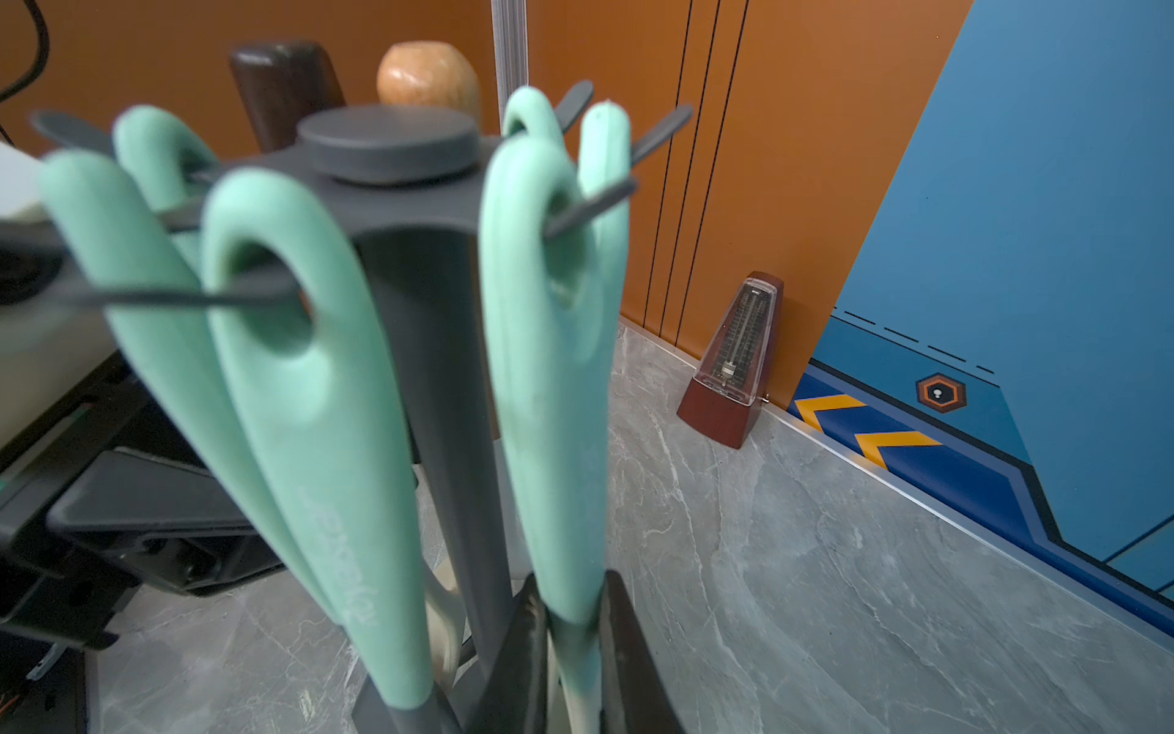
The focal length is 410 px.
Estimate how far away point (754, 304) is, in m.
0.465
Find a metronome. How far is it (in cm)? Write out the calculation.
Position in the image: (723, 399)
Edges: (705, 435), (783, 285)
Apparent span = √((783 - 705)² + (435 - 285)²) = 169 px
True span ≈ 20.2 cm
Depth = focal length · true span / apparent span = 410 · 20.2 / 169 = 49.0 cm
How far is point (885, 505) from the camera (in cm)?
48.4
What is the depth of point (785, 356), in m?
0.590
